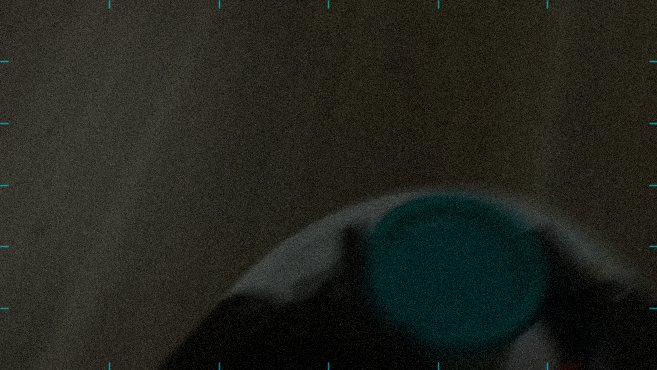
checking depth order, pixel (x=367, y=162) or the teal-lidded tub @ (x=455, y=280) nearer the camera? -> The teal-lidded tub @ (x=455, y=280).
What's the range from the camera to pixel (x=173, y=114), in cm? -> ~21.6cm.
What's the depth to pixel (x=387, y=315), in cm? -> ~13.3cm.
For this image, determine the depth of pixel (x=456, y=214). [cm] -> ~15.8cm.
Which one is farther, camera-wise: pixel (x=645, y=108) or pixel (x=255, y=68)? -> Pixel (x=645, y=108).
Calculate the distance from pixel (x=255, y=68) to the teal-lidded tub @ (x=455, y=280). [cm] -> ~12.8cm.
